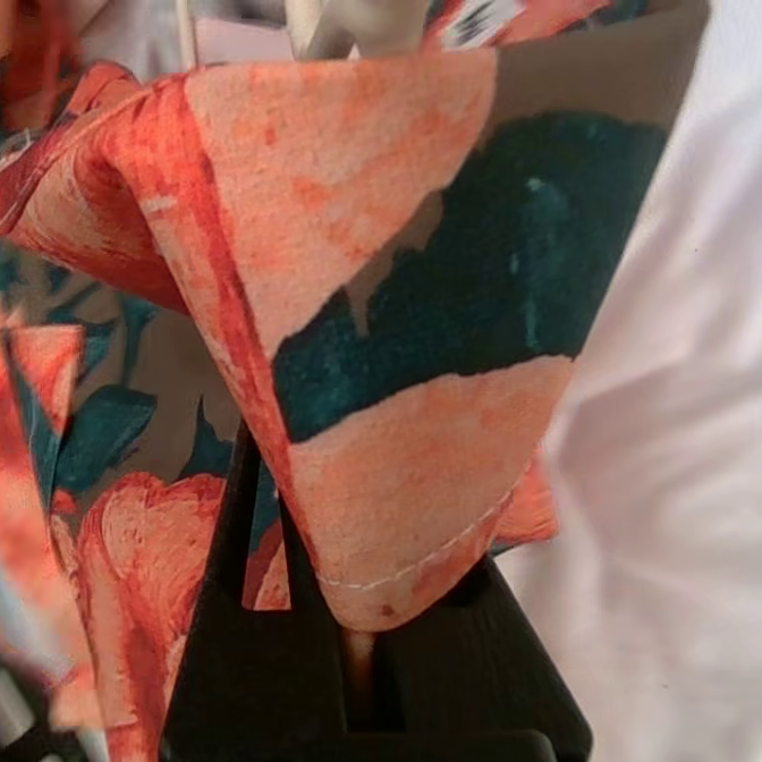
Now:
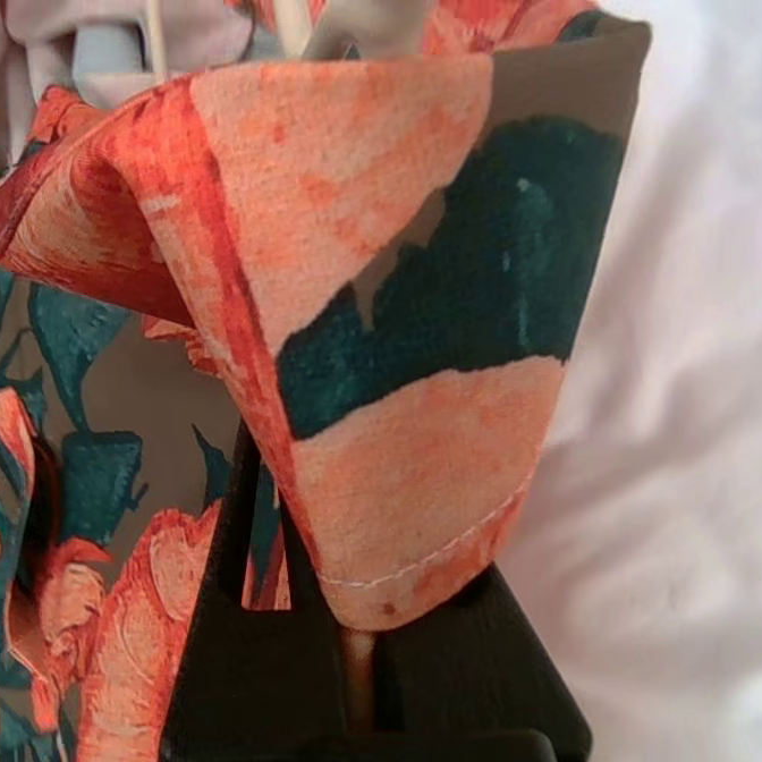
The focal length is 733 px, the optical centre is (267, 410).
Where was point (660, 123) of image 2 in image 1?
out of view
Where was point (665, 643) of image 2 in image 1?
[748, 546]
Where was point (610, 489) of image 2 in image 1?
[712, 411]
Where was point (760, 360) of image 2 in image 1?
out of view
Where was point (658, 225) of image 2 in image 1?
out of view
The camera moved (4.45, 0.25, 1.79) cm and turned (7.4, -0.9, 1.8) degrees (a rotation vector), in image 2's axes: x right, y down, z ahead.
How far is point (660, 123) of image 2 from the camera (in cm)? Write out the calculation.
In image 1: out of view, so can't triangulate
Depth by eye ~ 20.1 cm
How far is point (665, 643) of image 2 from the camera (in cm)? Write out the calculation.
In image 1: (748, 546)
Lens distortion: small
Corrected for the turn = (748, 546) rotated by (-7.4, 0.9, -1.8) degrees = (786, 633)
Disparity in x = 786 - 665 = 121 px
Pixels from centre = 786 - 267 = 519 px
Depth = (focal length * move right - pixels from centre * move ahead) / disparity = (733 * 4.45 - 519 * 1.79) / 121 = (3261.85 - 929.01) / 121 = 2332.84 / 121 = 19.3 cm
